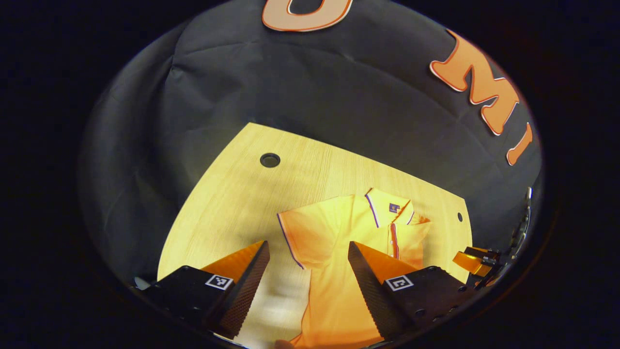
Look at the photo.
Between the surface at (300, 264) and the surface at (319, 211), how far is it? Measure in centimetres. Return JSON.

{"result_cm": 14.3}

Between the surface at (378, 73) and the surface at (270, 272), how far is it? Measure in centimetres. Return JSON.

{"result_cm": 54.1}

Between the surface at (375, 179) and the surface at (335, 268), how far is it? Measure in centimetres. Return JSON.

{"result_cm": 31.9}

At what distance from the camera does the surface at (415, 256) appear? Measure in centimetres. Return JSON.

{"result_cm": 30.4}

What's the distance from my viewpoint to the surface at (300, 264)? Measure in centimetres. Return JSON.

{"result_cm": 26.6}

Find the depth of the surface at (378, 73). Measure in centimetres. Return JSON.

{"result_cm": 25.5}

